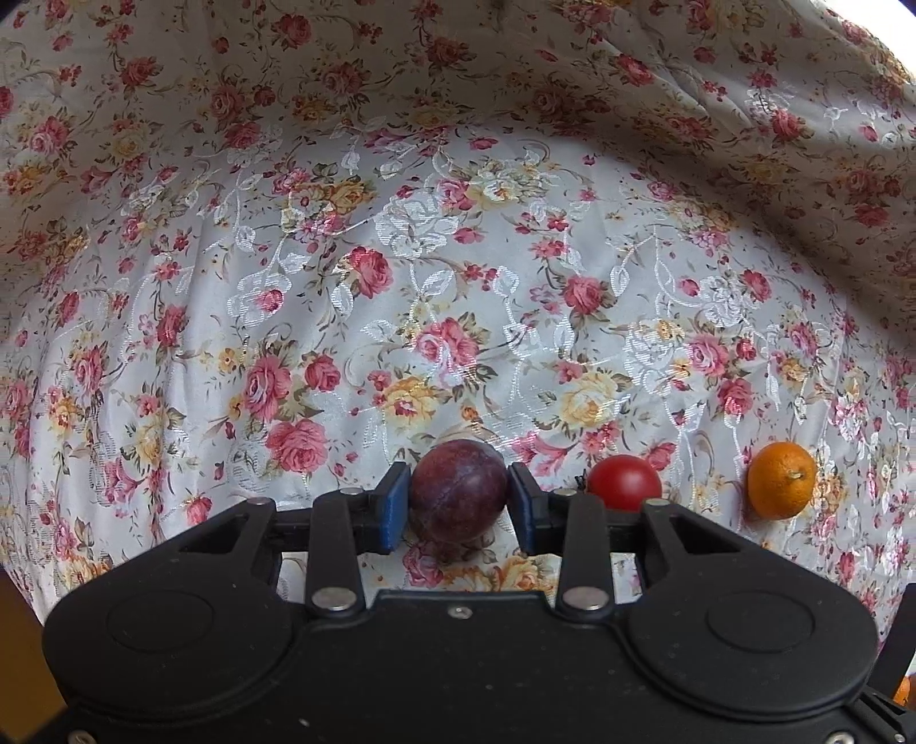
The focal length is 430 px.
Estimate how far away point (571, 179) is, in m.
0.234
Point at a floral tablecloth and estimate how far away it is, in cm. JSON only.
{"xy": [401, 258], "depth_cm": 20.8}
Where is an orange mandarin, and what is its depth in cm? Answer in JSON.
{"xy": [781, 481], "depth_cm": 16.2}
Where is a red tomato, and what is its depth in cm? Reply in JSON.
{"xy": [624, 484], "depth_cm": 16.0}
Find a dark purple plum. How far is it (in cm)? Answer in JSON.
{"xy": [458, 495], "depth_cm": 12.9}
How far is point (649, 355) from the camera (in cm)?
20.4
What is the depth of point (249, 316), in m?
0.192
